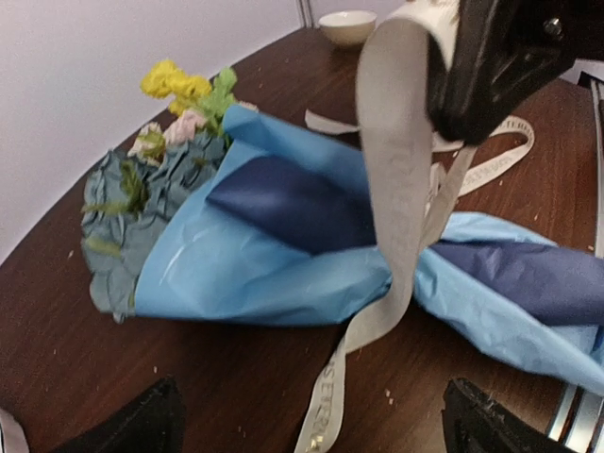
Input: At what distance from the camera does the wrap at (255, 264) appear? Tell me briefly.
Output: About 7.8 inches.
Input: From where the camera sits, does the blooms at (179, 85) lie nearer than the point at (293, 247)?
Output: no
Input: Judging from the image, how far is the point at (488, 192) from the wrap at (255, 264)? Tell me briefly.
Output: Approximately 9.7 inches.
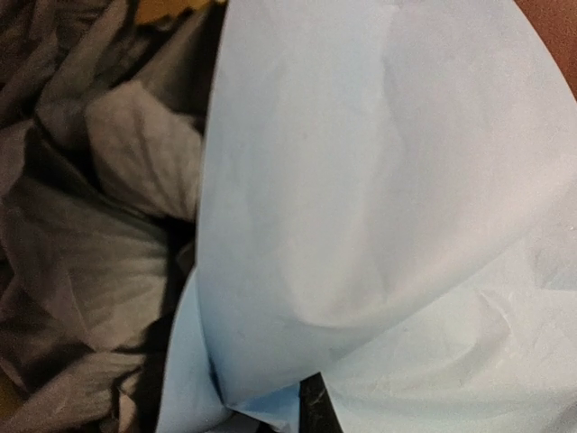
Input: At what distance from the camera does the point at (251, 317) appear? Tell me briefly.
Output: About 3.4 inches.
Input: From where the camera sits, does the point at (289, 351) lie nearer than the point at (441, 310)?
Output: yes
Input: Judging from the image, how far is the point at (349, 346) from the point at (251, 317)? Tell me briefly.
Output: Approximately 1.6 inches.
